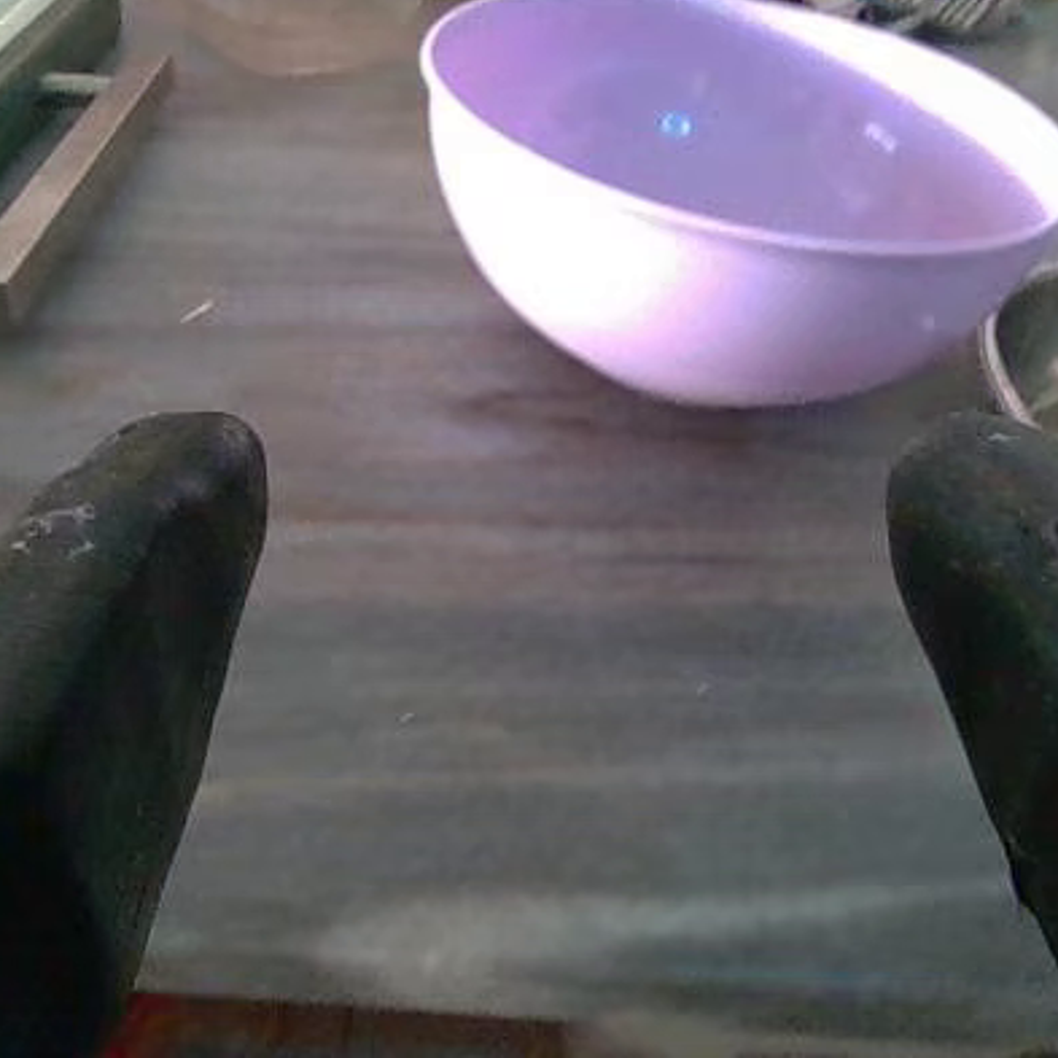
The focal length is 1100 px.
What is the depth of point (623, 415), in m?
0.24
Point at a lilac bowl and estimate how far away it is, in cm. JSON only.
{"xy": [747, 181], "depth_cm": 28.2}
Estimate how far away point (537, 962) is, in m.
0.15
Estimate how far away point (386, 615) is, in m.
0.19
